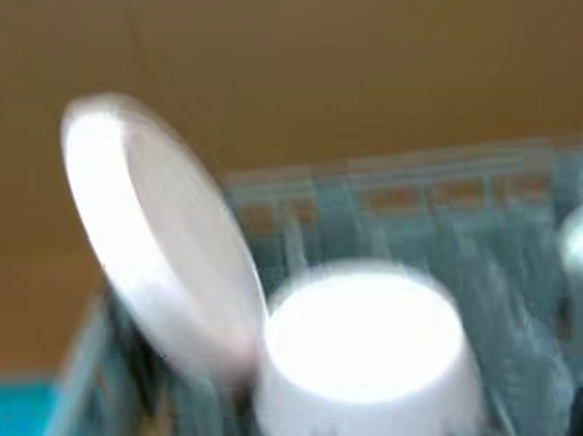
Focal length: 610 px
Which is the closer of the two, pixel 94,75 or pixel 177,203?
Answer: Pixel 177,203 is closer.
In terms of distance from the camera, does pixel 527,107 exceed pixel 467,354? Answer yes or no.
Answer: yes
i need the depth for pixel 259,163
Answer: Around 63 cm.
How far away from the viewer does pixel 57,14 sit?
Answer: That's 57 cm.
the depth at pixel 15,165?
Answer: About 63 cm from the camera.
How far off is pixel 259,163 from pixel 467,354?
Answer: The distance is about 37 cm.
